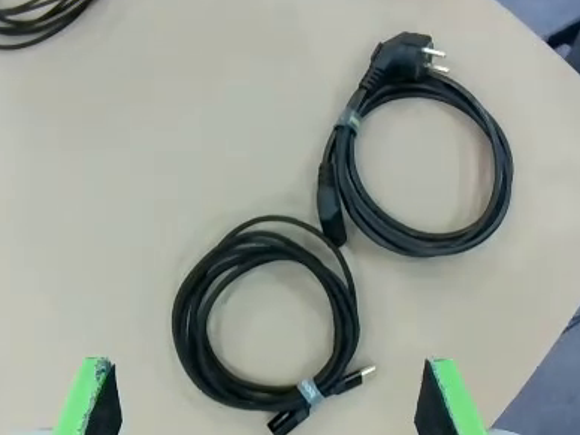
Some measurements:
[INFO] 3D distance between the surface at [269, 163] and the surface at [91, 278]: 6.5 inches.
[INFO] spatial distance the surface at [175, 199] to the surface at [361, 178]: 5.6 inches.
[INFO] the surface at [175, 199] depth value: 16.1 inches.
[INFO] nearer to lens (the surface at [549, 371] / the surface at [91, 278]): The surface at [91, 278].
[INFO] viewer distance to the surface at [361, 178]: 16.2 inches.
